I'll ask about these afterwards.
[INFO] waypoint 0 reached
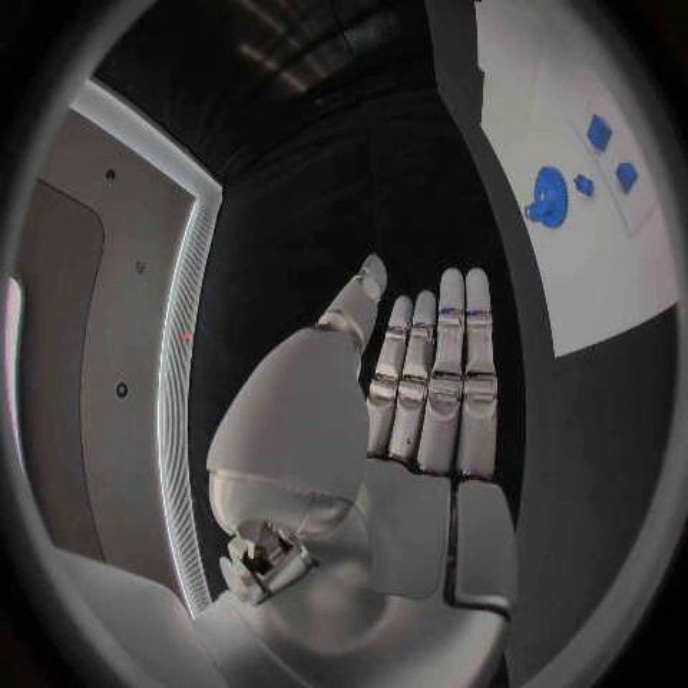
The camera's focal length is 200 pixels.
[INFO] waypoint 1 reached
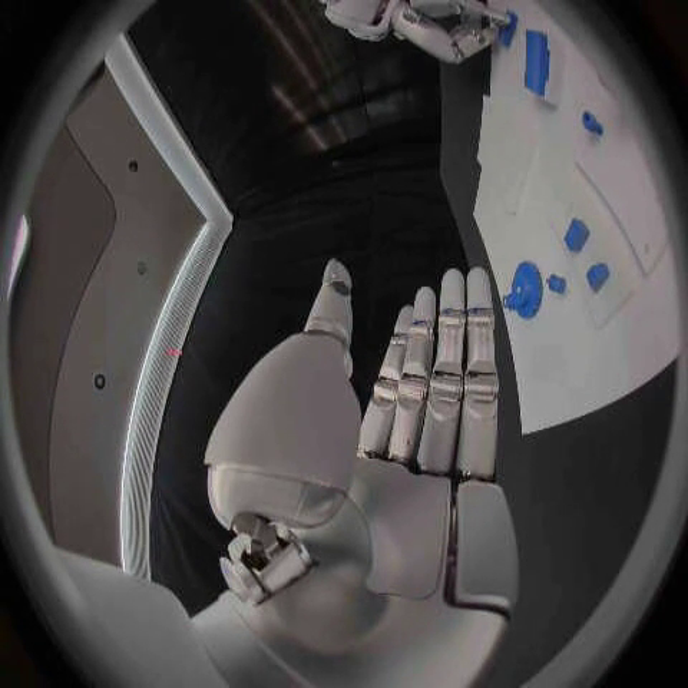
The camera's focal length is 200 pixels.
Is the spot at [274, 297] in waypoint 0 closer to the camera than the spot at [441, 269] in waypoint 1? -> No
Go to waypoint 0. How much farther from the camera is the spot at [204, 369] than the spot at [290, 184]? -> 17.9 centimeters
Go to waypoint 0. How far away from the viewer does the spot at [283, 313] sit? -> 91.6 centimeters
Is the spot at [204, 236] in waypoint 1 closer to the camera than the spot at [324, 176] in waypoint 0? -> No
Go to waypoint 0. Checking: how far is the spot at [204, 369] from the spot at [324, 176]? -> 127.5 centimeters
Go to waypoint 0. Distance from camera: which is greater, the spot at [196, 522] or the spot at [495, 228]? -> The spot at [196, 522]
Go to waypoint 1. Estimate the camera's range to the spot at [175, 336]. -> 120.3 centimeters
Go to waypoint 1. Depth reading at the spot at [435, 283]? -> 75.8 centimeters
